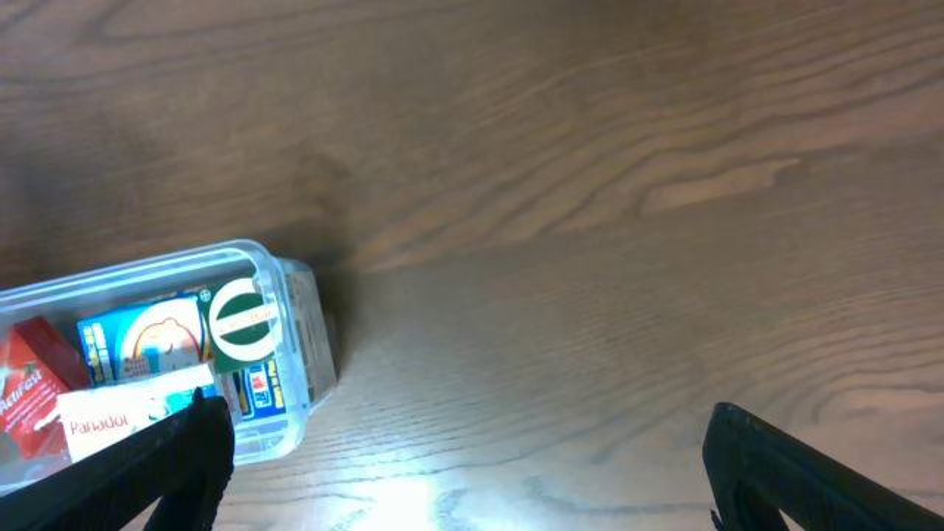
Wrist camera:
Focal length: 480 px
fingertips to the red packet @ x=31, y=385, forward component along the tool axis only? No need to be exact.
=> 7 in
Need the left-right offset of the red packet @ x=31, y=385 wrt the fingertips. No need to be exact.
=> 12 in left
